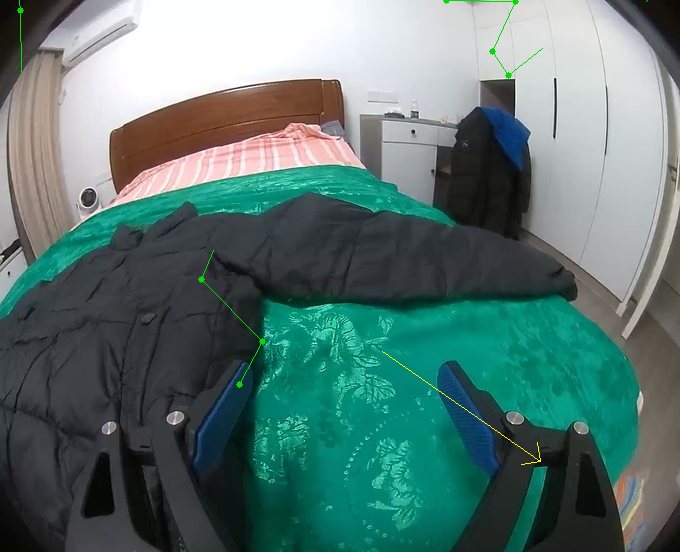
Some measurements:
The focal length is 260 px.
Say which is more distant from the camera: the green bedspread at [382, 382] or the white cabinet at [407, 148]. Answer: The white cabinet
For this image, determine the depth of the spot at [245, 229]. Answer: 30.9cm
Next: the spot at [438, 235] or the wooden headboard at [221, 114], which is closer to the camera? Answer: The spot at [438, 235]
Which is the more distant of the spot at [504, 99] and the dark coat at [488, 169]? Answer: The spot at [504, 99]
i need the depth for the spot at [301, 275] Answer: 24.6cm
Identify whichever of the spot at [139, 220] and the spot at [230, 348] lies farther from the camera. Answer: The spot at [139, 220]
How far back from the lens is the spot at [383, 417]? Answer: 15.3cm
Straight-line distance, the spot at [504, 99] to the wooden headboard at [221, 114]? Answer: 218.6cm
